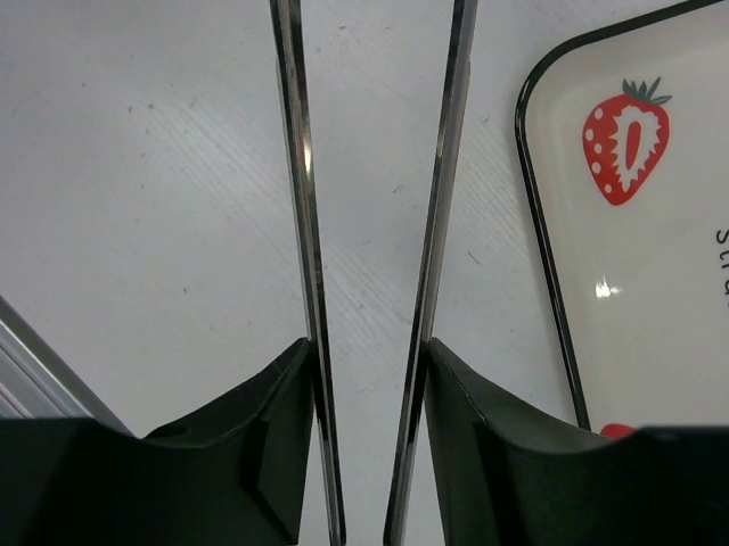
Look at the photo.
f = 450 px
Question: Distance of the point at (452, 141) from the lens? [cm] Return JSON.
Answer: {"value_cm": 26.7}

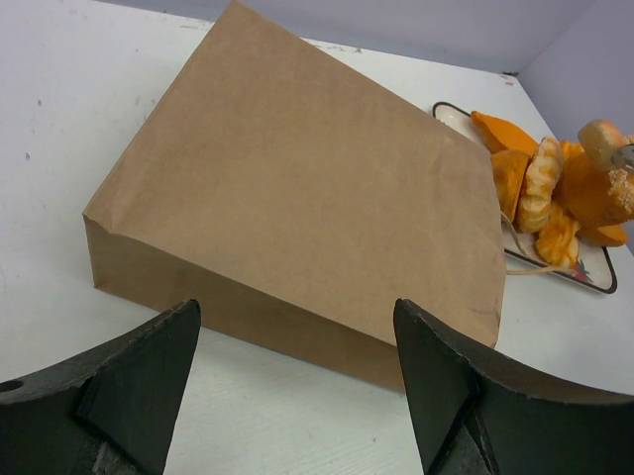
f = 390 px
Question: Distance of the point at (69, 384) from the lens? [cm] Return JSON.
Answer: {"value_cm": 7.2}

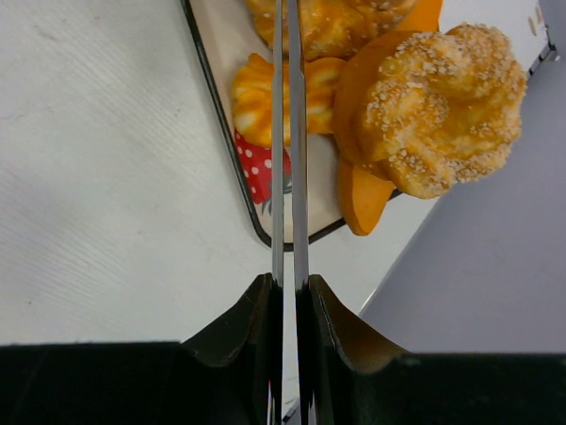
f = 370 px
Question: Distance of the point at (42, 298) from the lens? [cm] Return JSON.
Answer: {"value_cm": 26.8}

